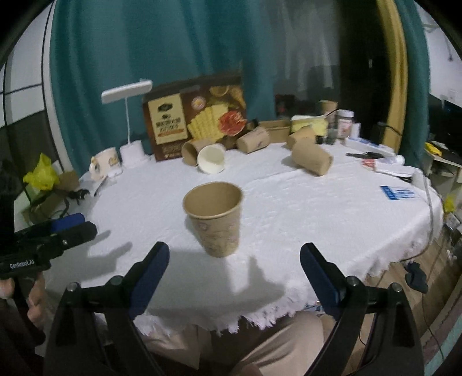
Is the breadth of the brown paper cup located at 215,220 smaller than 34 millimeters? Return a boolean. false
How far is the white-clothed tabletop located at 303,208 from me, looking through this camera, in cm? approx. 30 centimeters
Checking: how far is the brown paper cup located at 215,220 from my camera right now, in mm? approx. 186 millimeters
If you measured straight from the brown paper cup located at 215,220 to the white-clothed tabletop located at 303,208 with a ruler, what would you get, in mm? approx. 181 millimeters
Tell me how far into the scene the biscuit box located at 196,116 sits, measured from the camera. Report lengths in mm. approx. 509 millimeters
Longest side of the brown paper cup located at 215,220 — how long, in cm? approx. 10 centimeters
